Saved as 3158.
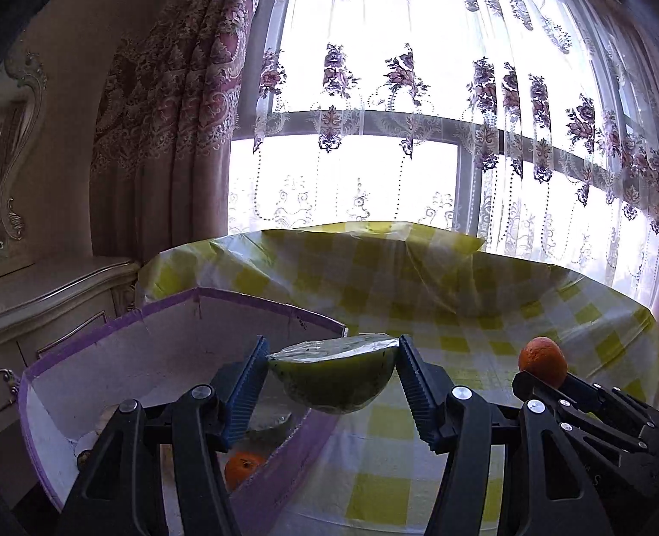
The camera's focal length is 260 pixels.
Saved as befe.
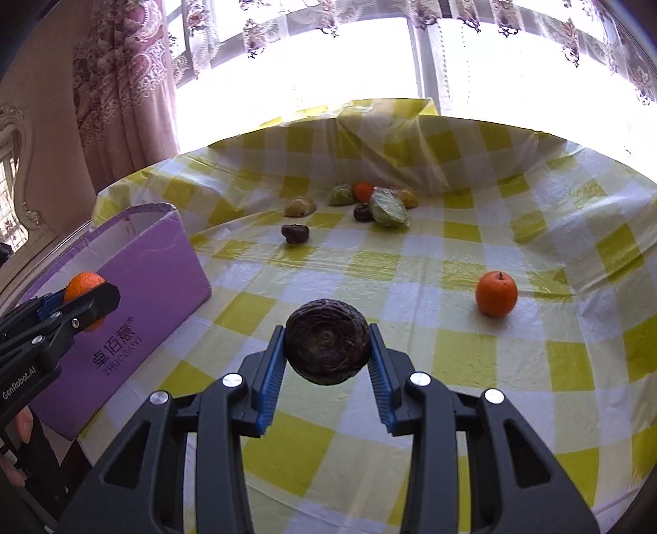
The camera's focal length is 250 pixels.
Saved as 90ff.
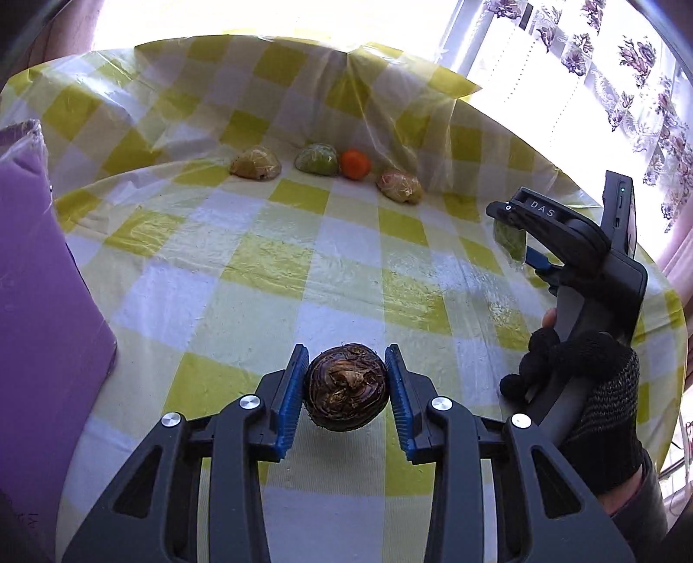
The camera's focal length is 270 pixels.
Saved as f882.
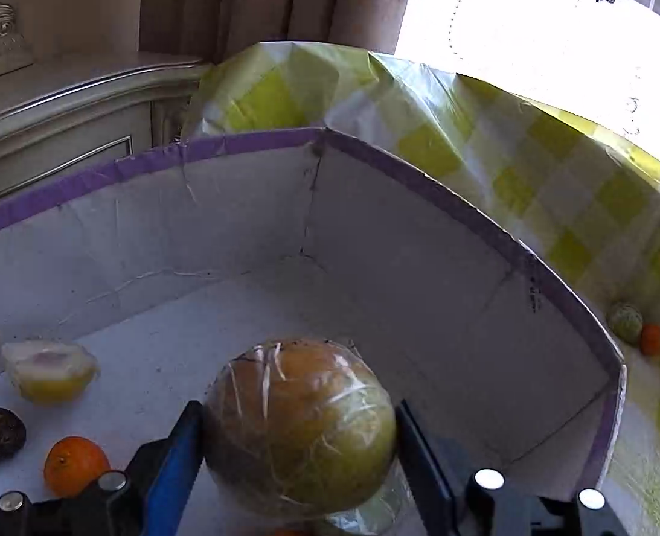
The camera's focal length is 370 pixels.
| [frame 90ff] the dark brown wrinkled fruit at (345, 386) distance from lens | 0.096 m. |
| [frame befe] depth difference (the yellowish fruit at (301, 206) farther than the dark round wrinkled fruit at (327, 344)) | 0.351 m. |
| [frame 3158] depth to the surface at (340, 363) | 0.092 m. |
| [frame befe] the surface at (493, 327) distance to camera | 0.196 m. |
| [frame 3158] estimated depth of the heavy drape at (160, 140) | 0.449 m. |
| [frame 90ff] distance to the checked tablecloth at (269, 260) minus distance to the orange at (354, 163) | -0.127 m. |
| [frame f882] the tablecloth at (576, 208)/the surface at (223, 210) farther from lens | The tablecloth at (576, 208). |
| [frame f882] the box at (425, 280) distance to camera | 0.240 m. |
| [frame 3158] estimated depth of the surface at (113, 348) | 0.235 m. |
